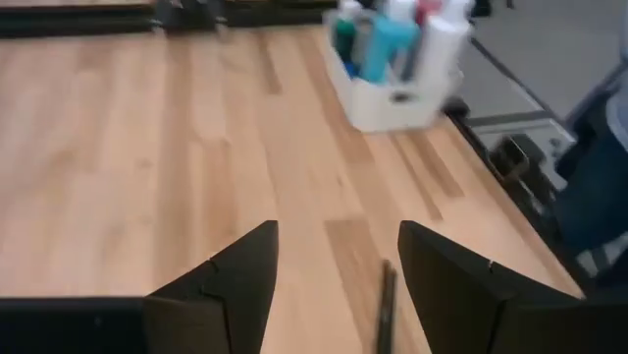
I'd like the distance from the camera to the spot at pixel (x=469, y=307). Reply in plain English.
Answer: As far as I can tell, the spot at pixel (x=469, y=307) is 6.8 cm from the camera.
Out of the spot at pixel (x=324, y=264) and the spot at pixel (x=188, y=98), which one is the farther away? Reply in plain English.
Answer: When the spot at pixel (x=324, y=264) and the spot at pixel (x=188, y=98) are compared by camera distance, the farther is the spot at pixel (x=188, y=98).
Check: the spot at pixel (x=239, y=148) nearer than 17 cm to camera?
Answer: nope
